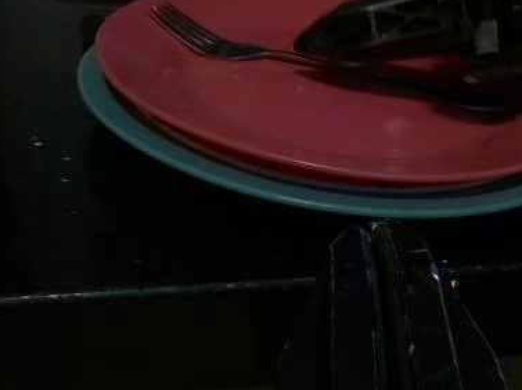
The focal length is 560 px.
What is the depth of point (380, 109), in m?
0.255
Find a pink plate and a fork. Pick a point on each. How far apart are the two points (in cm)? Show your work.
Pink plate: at (273, 112), depth ≈ 23.8 cm
Fork: at (193, 33), depth ≈ 27.9 cm
Offset across the image ≈ 6.2 cm
Depth offset = 27.9 − 23.8 = 4.1 cm
Total distance = √(offset across the image² + depth offset²) = √(6.2² + 4.1²) = 7.4 cm
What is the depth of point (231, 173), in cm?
18.0
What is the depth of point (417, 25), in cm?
22.4
